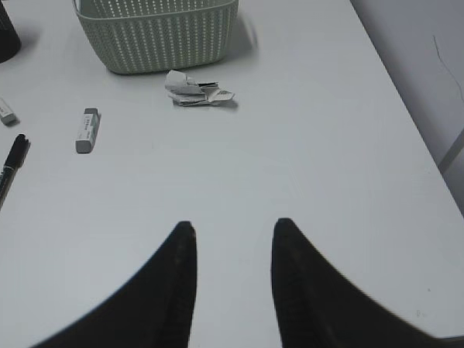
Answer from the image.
Relative to my fingers, the black pen is on my left.
The sideways correction needed to align the end effector with the basket seen at column 138, row 36 is 113 millimeters to the left.
From the viewpoint of this photo, the basket seen at column 138, row 36 is 474 millimeters away.
